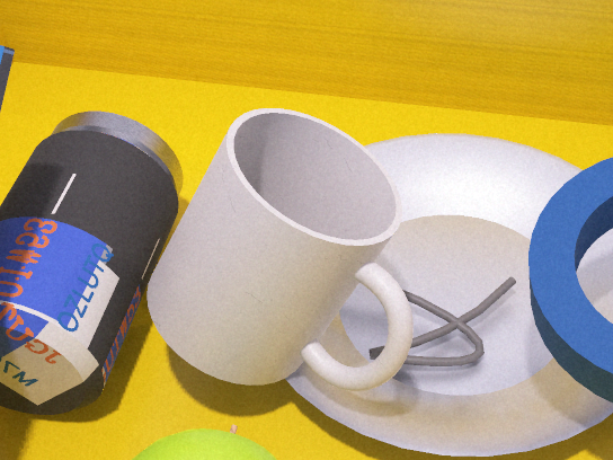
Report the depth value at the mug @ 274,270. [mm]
Around 376 millimeters.
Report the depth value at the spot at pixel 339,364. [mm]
Around 414 millimeters.
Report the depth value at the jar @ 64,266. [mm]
Around 422 millimeters.
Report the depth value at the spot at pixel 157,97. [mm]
Around 613 millimeters.
